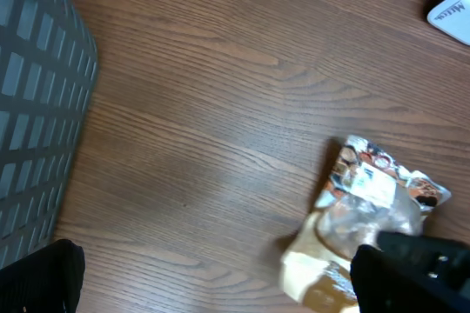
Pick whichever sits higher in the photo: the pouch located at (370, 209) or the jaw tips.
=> The pouch located at (370, 209) is higher in the photo.
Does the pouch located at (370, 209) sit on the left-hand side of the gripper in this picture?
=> No
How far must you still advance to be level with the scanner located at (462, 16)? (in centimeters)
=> 30.8cm ahead.
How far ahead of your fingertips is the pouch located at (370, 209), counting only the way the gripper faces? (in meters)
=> I'd say 0.212m.
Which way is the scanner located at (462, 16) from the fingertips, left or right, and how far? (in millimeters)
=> 298mm right to line up with the scanner located at (462, 16).
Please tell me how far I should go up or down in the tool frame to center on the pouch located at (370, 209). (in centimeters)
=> The up/down offset of the pouch located at (370, 209) from the tool axis, in gripper coordinates, is 13.7cm down.
